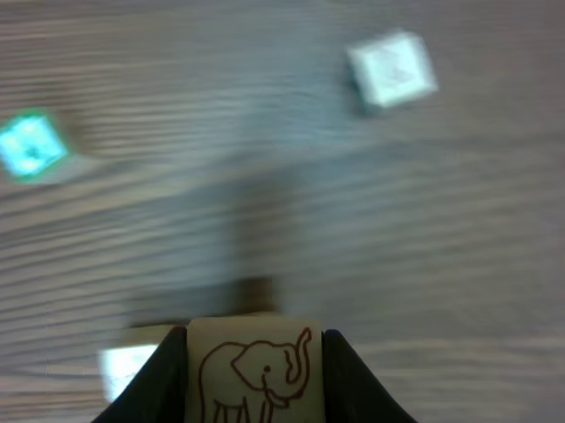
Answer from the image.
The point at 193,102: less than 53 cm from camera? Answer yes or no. Yes
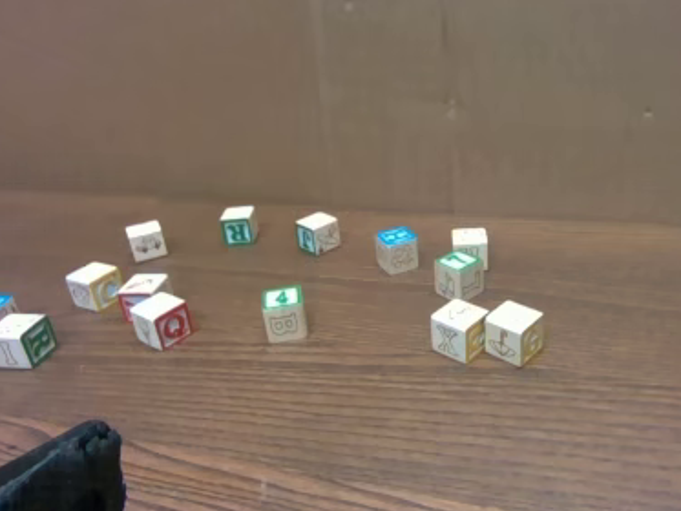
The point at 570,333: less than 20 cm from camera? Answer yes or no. No
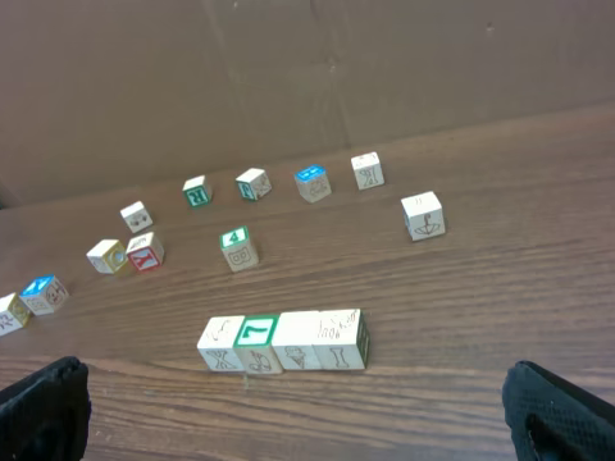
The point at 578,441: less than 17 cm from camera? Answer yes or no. Yes
